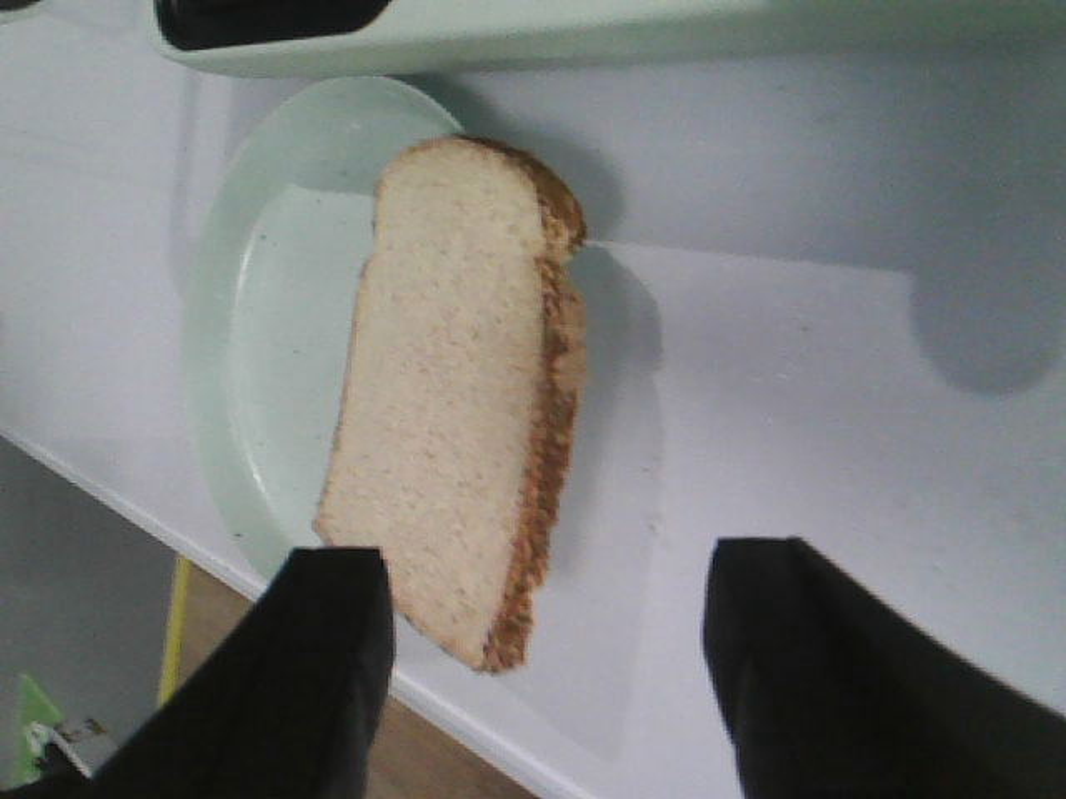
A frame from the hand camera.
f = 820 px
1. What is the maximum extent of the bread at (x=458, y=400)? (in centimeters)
around 13.6 centimeters
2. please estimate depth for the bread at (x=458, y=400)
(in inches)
around 9.1 inches
